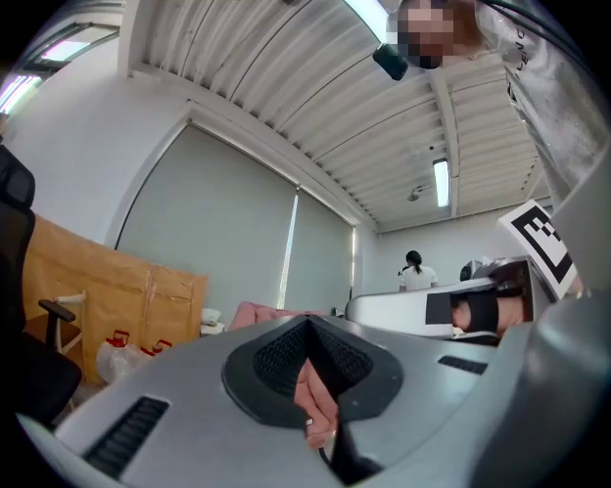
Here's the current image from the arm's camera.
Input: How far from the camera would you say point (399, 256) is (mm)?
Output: Approximately 3168 millimeters.
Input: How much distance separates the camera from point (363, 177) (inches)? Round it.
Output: I'd say 90 inches.
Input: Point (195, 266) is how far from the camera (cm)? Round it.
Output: Roughly 111 centimeters.
